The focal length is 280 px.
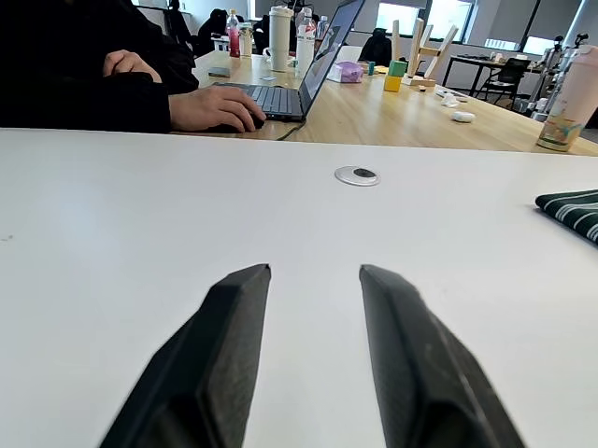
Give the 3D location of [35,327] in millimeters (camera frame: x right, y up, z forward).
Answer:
(-159, -49, 165)

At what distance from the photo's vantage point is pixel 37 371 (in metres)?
0.146

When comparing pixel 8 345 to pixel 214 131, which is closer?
pixel 8 345

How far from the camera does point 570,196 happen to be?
32.6 centimetres

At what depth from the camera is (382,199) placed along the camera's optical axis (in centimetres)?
31.9

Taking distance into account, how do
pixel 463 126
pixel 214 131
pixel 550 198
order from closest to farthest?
pixel 550 198 → pixel 214 131 → pixel 463 126

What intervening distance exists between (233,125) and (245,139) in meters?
0.063

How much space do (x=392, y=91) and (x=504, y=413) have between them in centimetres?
102.4

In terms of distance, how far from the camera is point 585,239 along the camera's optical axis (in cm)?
28.2

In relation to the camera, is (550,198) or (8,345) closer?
(8,345)

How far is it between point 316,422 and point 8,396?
151mm

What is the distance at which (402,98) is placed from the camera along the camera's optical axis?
826mm

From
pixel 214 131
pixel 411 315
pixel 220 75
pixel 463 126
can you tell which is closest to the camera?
pixel 411 315

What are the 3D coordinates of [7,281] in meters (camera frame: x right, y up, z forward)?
(-0.202, -0.026, 0.189)

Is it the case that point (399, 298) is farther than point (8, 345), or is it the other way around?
point (8, 345)

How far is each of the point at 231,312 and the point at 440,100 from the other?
994 millimetres

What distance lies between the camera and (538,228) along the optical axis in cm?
29.2

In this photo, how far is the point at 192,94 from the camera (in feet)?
1.498

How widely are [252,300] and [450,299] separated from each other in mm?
174

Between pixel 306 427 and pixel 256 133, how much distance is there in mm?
458

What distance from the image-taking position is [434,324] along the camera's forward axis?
6.4 centimetres

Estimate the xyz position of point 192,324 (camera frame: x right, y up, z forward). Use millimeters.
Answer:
(-26, -19, 65)

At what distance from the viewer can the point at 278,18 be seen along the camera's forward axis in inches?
35.76
